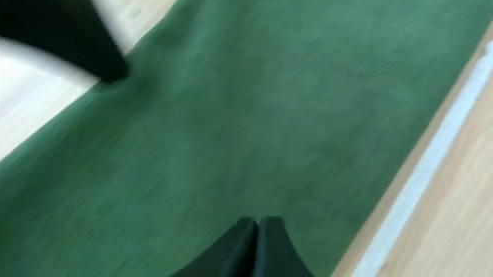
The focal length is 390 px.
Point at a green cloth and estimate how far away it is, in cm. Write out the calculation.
Location: (291, 80)
Edge pixels: (141, 40), (343, 253)
Apparent size = √((343 - 141)² + (253 - 40)²) = 294 px
True size ≈ 19.1 cm
Depth = focal length · true size / apparent size = 390 · 19.1 / 294 = 25.3 cm
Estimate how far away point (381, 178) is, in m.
0.238
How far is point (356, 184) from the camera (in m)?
0.236
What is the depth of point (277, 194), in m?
0.232
